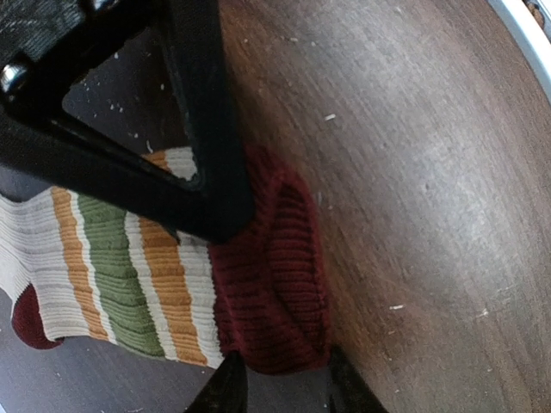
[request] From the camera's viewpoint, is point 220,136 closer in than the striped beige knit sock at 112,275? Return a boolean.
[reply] true
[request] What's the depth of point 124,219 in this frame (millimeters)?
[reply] 100
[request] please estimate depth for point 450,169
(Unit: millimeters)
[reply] 78
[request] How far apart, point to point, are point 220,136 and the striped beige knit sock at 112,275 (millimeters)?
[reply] 83
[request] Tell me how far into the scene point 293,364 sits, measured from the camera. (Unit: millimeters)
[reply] 90
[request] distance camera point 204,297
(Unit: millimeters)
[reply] 98
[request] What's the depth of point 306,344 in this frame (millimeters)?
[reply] 89
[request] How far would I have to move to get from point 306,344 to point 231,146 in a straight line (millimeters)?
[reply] 66
